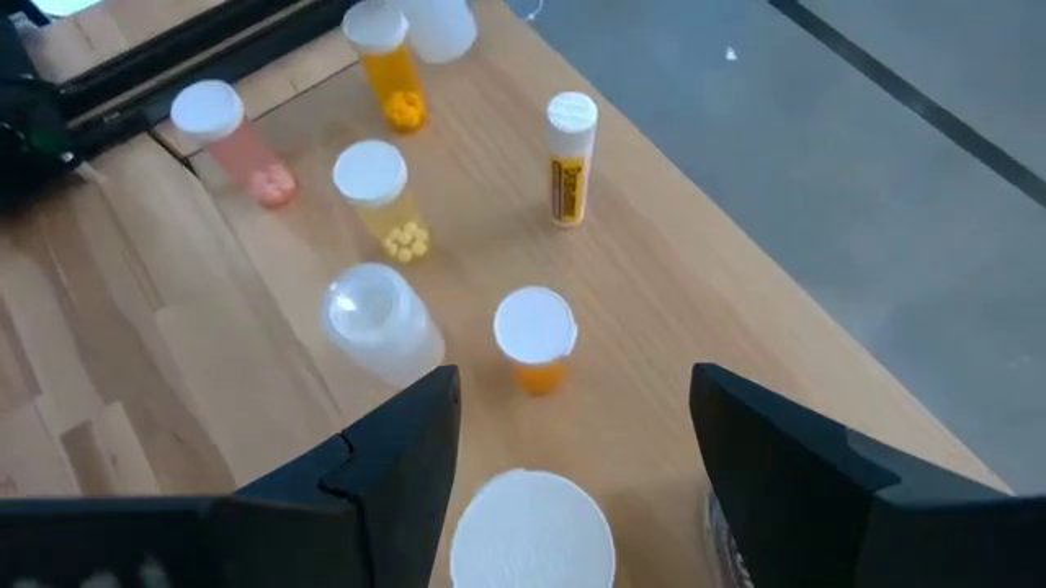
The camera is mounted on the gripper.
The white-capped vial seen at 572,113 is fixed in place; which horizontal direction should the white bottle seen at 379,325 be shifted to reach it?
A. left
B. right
B.
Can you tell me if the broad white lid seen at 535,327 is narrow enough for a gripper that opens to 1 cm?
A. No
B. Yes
A.
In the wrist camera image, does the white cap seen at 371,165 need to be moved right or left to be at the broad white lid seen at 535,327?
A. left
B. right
B.
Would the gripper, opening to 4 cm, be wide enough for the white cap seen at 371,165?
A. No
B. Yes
B.
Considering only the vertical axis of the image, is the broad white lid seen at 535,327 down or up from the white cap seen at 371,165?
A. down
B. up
A.
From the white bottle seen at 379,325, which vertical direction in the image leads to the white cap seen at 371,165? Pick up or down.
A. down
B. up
B.
